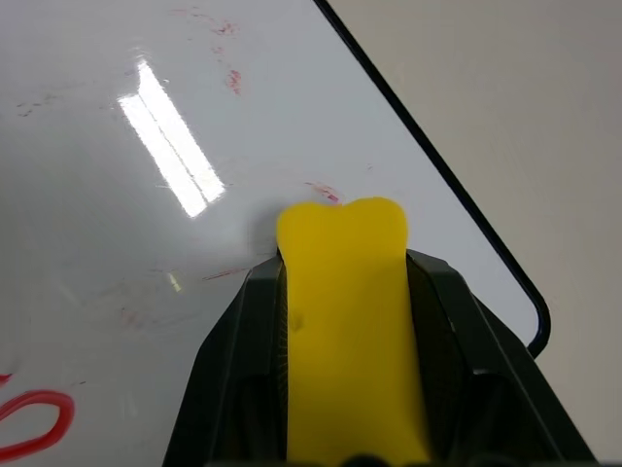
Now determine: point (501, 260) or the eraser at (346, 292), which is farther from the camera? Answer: Point (501, 260) is further away.
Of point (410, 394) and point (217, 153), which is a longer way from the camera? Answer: Probably point (217, 153).
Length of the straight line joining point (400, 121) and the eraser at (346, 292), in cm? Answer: They're about 6.3 centimeters apart.
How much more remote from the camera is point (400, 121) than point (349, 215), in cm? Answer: Roughly 2.4 centimeters farther from the camera.
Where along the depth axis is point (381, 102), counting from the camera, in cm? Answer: 12.2 centimeters or so.
